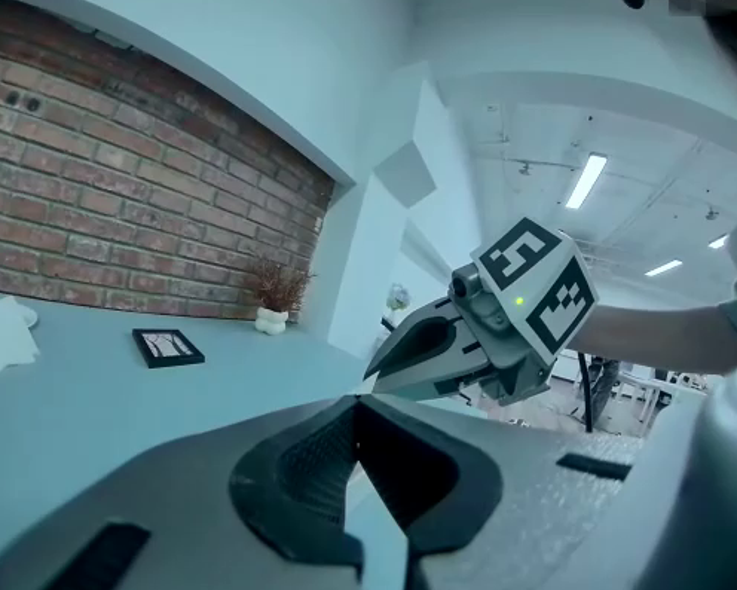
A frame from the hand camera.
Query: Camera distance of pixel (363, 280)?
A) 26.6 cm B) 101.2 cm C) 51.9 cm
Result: B
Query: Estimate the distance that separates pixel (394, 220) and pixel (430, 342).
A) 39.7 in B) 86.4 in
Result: A
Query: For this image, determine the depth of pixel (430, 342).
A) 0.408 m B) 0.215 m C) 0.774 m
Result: B
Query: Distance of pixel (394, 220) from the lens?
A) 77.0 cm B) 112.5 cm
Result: B
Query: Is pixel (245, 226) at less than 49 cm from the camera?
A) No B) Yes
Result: A
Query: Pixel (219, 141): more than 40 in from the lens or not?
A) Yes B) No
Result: B
